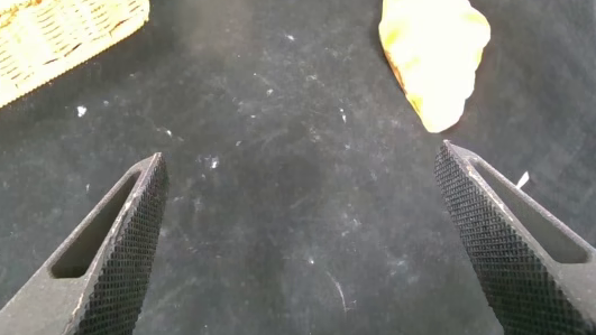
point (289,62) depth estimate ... 27.5 centimetres
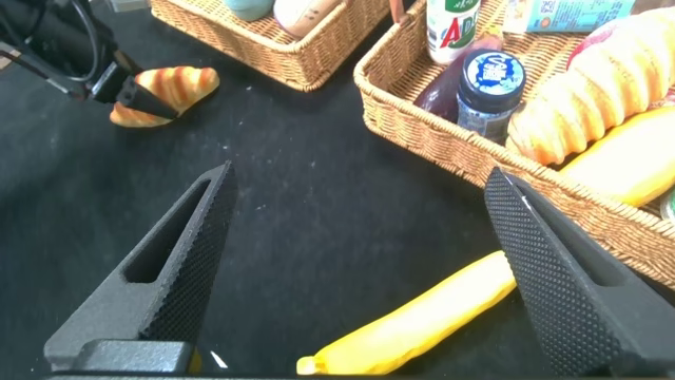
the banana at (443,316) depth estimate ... 25.5 centimetres
